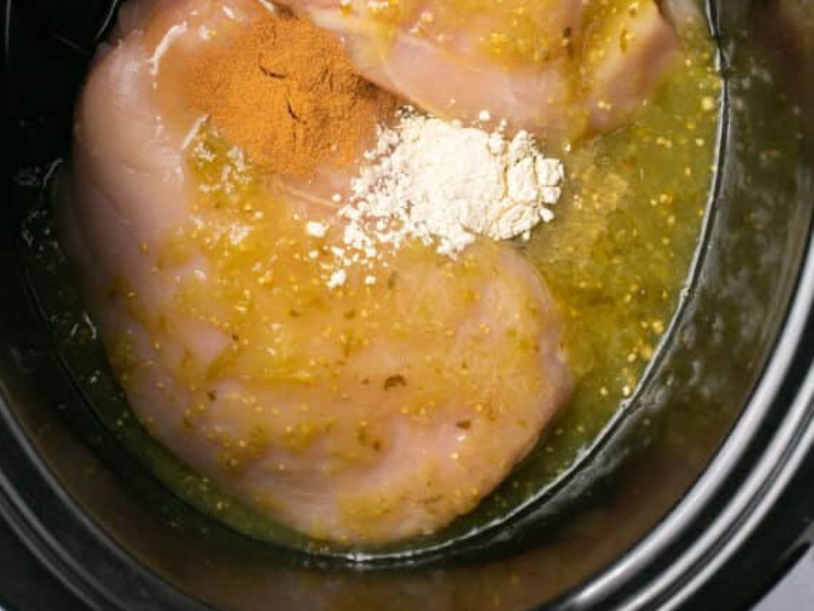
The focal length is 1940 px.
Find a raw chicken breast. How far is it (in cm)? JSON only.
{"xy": [275, 309], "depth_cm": 50.1}
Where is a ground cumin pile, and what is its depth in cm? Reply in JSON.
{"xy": [289, 96], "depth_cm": 50.0}
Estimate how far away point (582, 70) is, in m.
0.518
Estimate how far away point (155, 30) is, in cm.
51.3
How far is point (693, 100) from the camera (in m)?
0.542
